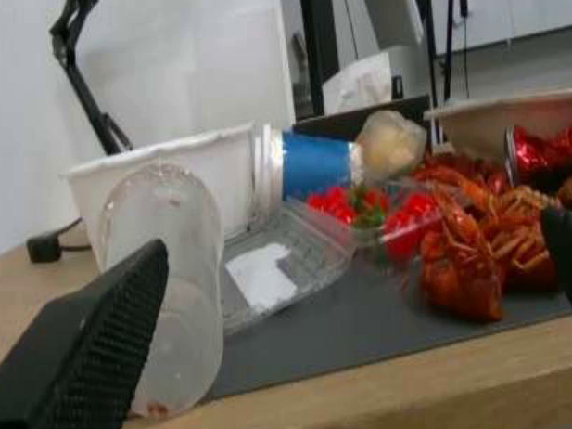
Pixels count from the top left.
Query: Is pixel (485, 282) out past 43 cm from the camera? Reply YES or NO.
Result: NO
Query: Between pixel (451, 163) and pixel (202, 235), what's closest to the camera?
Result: pixel (202, 235)
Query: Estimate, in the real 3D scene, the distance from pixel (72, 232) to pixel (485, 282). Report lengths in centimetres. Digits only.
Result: 68.2
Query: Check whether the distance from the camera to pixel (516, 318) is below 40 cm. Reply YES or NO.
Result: YES
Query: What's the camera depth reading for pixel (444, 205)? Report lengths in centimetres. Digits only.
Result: 29.6
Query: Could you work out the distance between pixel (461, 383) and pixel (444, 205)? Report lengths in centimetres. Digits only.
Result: 11.8
